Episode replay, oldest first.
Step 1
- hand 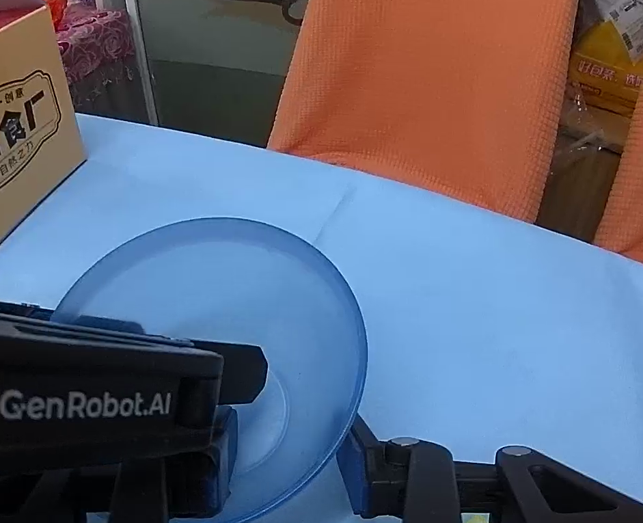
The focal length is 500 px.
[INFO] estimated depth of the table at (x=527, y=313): 210 millimeters
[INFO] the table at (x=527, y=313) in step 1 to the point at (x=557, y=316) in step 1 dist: 15 millimeters
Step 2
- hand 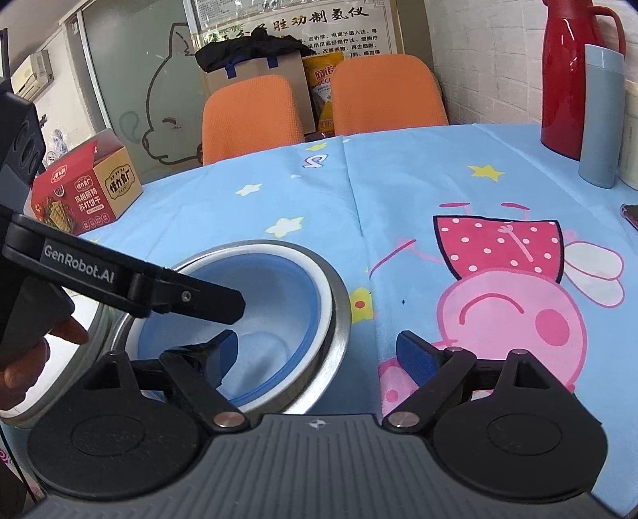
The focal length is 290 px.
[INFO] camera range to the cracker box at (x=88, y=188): 391 millimeters
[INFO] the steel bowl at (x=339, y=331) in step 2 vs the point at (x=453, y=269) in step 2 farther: The point at (x=453, y=269) in step 2
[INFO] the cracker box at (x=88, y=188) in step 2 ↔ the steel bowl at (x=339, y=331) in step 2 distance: 517 millimeters
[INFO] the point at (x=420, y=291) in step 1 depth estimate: 218 millimeters
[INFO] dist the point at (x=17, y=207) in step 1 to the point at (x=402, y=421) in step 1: 230 millimeters
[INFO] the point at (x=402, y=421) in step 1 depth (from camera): 174 millimeters
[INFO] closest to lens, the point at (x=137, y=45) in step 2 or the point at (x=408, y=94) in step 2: The point at (x=408, y=94) in step 2
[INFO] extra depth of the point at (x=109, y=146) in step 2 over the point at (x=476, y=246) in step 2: 232 millimeters
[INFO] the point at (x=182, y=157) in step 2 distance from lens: 1476 millimeters
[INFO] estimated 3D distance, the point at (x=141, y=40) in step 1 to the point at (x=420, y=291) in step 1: 1521 millimeters
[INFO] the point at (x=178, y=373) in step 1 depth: 80 millimeters
